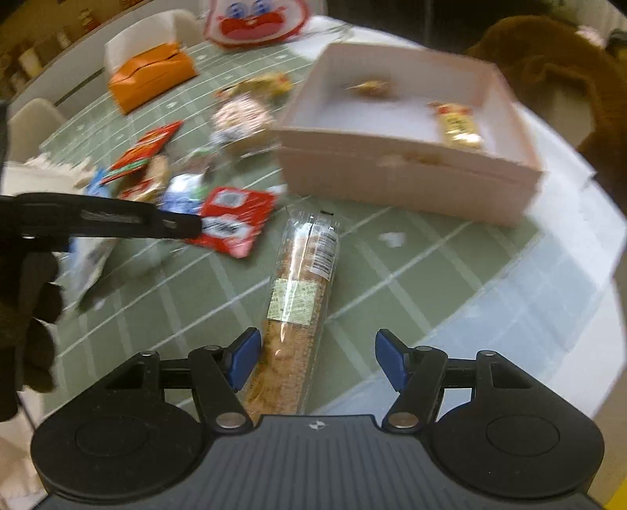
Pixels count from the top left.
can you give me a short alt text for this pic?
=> a robot gripper reaches towards a long wrapped snack on a table with other packets and an open box.
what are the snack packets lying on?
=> a green checked tablecloth on a table
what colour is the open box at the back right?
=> it's a pale pink.
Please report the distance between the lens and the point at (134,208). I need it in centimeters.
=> roughly 12.8 centimeters
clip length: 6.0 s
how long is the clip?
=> the clip is 6.0 seconds long.
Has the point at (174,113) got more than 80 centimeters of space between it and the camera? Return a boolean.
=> false
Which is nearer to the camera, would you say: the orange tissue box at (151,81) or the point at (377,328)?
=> the point at (377,328)
